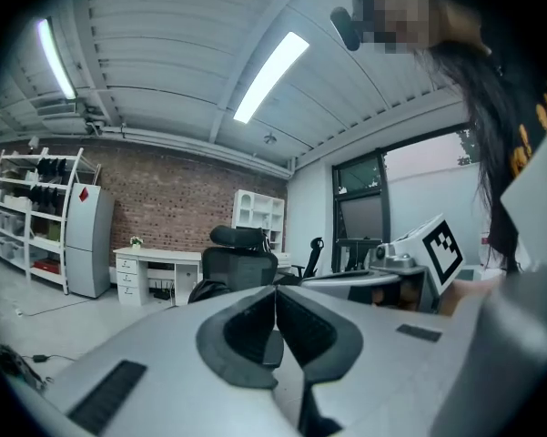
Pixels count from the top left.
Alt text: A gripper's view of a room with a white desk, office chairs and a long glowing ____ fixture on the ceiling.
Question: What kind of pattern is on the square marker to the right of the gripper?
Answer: It has a black-and-white pattern of blocky squares.

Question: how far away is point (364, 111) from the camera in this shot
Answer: About 1.4 metres.

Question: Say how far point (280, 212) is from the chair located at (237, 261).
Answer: About 2.0 metres.

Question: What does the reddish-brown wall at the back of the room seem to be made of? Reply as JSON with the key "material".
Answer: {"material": "brick"}

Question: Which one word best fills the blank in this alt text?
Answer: Light

